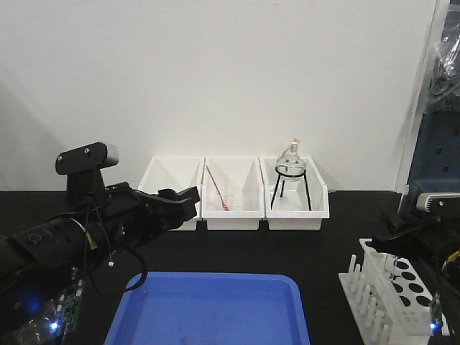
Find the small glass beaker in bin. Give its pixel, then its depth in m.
(227, 201), 0.993 m
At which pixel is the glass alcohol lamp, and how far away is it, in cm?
(291, 167), 94.3 cm
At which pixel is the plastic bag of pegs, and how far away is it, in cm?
(443, 91), 87.6 cm
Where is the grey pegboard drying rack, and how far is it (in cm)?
(435, 167), 102.6 cm
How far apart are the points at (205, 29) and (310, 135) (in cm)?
40.5
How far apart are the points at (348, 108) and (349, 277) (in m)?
0.48
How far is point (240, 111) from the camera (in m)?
0.99
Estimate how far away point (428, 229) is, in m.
0.49
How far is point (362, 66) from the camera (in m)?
0.94
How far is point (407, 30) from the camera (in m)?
0.90
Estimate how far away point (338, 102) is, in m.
0.98
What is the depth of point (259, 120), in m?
1.00
